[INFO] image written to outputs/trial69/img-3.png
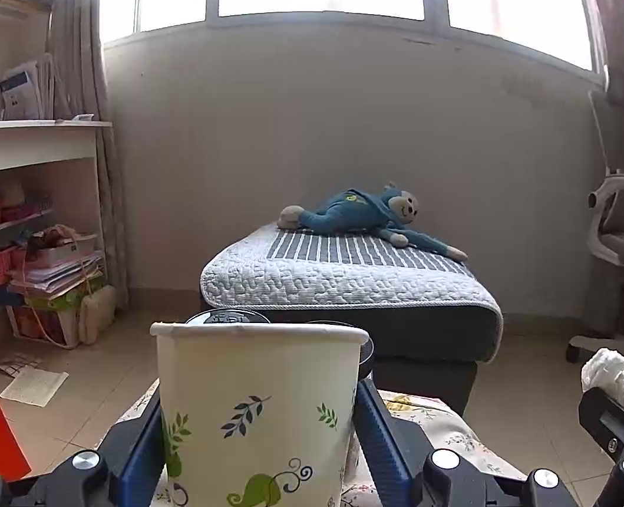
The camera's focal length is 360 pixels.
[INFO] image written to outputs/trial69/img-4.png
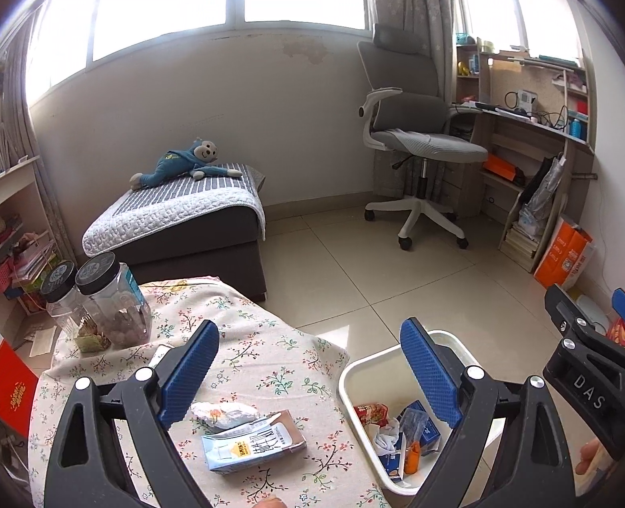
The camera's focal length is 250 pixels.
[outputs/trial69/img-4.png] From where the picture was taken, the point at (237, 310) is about 0.457 meters away.
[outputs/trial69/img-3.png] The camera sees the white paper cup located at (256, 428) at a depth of 0.075 meters.
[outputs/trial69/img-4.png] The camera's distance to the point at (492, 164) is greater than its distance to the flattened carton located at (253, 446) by 0.890 meters.
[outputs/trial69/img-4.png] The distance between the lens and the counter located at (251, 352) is 0.355 meters.
